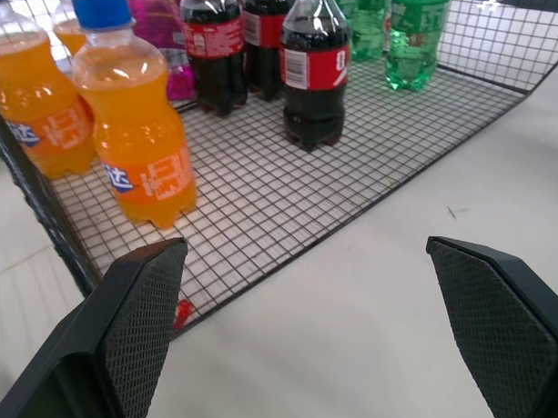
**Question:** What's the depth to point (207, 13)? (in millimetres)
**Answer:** 325 millimetres

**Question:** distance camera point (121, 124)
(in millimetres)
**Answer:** 215 millimetres

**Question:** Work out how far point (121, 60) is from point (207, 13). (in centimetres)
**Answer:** 15.8 centimetres

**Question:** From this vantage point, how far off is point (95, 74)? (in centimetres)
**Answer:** 19.8 centimetres

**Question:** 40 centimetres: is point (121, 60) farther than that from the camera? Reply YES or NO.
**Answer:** NO

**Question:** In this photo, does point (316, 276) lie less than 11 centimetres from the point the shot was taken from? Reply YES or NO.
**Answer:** NO

